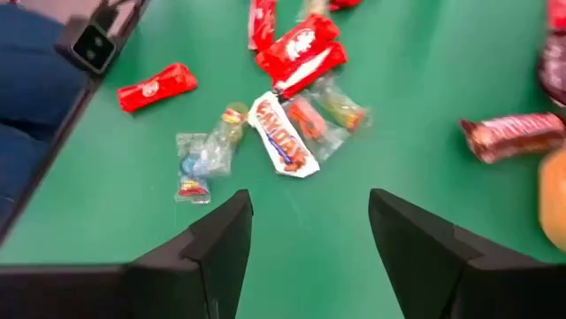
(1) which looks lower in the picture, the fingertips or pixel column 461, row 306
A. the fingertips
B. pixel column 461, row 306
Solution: B
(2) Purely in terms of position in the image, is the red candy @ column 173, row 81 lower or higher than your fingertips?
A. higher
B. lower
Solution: A
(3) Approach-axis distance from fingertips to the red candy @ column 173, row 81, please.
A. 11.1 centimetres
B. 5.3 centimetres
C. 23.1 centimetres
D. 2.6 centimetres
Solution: C
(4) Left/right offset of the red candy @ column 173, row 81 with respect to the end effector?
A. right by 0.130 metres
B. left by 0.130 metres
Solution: B
